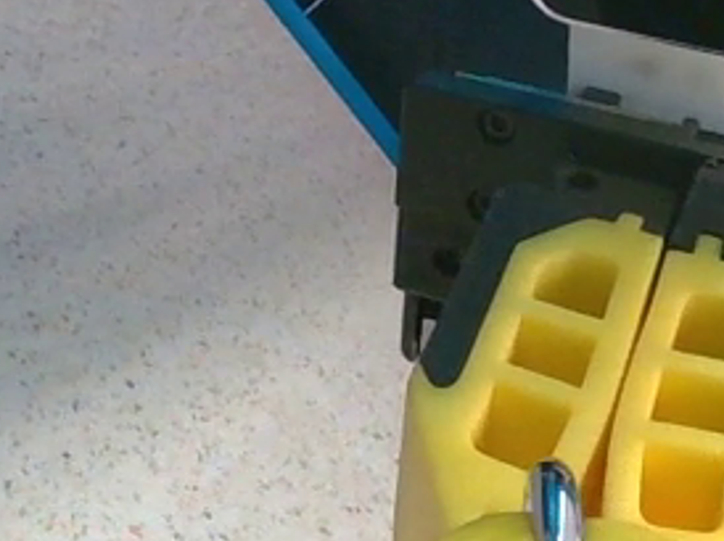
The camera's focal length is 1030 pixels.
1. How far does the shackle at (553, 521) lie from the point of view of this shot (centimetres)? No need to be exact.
Approx. 9 centimetres
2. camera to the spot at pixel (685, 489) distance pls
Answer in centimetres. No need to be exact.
Approx. 12 centimetres
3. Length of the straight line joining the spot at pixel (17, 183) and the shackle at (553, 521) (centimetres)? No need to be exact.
Approx. 38 centimetres
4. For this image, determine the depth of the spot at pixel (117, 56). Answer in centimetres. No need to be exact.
Approx. 54 centimetres
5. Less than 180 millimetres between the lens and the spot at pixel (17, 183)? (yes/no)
No
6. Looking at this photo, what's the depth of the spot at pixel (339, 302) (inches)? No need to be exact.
Approx. 22 inches
